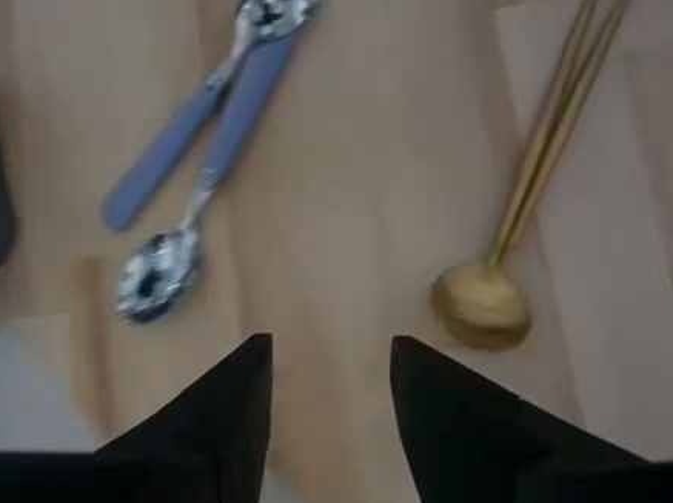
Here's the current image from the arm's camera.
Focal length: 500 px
Side of the lavender handle near <268, 57> the gripper is on (as seen in the image): right
Since the gold spoon near <481, 303> won't move, the lavender handle near <268, 57> must go to the right in the image to meet it.
In image terms, the vertical direction the gold spoon near <481, 303> must move to reach the lavender handle near <268, 57> is up.
